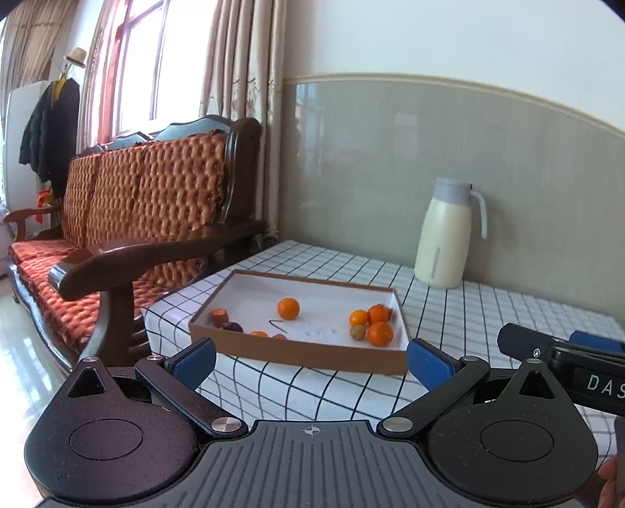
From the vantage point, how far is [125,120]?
1.42 m

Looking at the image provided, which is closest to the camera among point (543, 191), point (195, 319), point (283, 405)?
point (283, 405)

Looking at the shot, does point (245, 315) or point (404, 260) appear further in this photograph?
point (404, 260)

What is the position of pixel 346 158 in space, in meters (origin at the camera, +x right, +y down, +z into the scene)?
(0.102, -0.339, 0.835)

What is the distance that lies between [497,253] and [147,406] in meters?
0.87

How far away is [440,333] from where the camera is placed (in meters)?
0.50

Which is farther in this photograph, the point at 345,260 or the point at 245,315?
the point at 345,260

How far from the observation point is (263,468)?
0.05m

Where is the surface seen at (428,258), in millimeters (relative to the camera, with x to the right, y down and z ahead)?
(286, -30, 681)

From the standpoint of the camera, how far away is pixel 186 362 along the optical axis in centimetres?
10.5

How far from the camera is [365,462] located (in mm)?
49

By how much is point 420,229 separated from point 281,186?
1.562 ft

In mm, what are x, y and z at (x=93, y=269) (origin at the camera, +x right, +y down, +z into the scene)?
(-399, -3, 425)

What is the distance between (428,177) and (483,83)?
33.9 cm

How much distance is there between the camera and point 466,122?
644mm

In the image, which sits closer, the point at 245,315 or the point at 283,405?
the point at 283,405

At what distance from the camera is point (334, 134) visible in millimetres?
826

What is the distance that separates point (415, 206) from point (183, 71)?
1.28m

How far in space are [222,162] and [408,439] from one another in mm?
895

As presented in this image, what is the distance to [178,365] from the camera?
0.321ft

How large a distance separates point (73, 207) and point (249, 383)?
1.70 metres

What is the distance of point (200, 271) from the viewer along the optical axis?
33.23 inches

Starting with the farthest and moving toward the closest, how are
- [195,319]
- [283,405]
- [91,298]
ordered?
[91,298]
[195,319]
[283,405]
